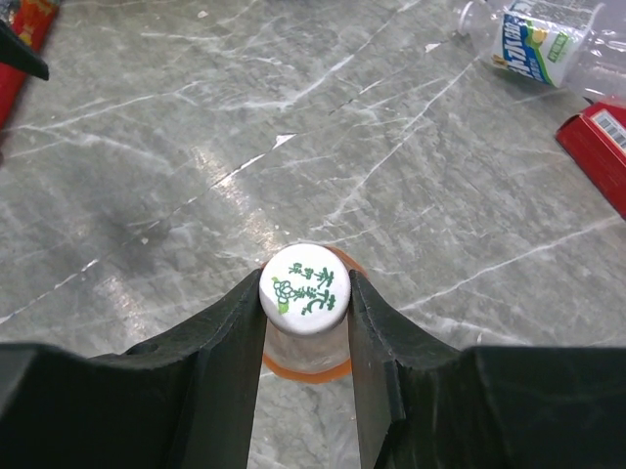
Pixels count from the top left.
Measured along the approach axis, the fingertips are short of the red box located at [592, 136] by 21.7 cm.
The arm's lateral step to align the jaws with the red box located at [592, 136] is 25.8 cm right.
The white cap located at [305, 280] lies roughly 2.7 cm from the fingertips.
